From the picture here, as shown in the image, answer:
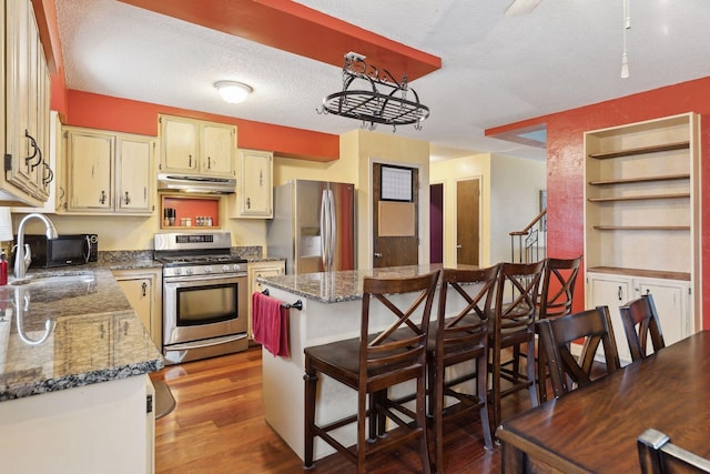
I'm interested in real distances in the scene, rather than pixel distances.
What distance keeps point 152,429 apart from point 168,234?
10.4 feet

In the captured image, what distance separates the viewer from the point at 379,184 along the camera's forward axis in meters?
4.94

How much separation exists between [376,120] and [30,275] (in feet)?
8.74

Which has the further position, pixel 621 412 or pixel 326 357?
pixel 326 357

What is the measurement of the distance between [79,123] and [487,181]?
5447 millimetres

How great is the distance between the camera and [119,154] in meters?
3.62

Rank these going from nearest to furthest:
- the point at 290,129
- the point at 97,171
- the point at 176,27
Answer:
the point at 176,27, the point at 97,171, the point at 290,129

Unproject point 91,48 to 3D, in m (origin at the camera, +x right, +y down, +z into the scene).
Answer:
(-1.80, -1.29, 2.60)

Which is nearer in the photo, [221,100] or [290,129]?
[221,100]

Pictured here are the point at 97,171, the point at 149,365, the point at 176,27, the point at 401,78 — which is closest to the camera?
the point at 149,365

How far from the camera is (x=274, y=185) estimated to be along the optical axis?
15.8 feet

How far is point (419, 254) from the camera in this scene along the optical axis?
5363 mm

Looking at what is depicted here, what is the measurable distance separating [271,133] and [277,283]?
2.71 m

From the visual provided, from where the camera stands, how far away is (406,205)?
17.1ft

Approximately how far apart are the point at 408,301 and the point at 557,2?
187 centimetres

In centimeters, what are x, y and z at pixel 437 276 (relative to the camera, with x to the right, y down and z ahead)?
(38, 18, 176)

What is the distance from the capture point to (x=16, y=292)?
2.09 meters

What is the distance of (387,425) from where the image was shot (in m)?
2.36

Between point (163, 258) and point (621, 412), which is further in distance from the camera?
point (163, 258)

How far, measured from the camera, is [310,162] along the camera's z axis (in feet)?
17.0

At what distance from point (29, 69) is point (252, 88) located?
79.2 inches

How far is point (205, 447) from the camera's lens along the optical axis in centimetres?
219

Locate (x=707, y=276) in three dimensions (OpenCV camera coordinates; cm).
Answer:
(282, 32, 304)
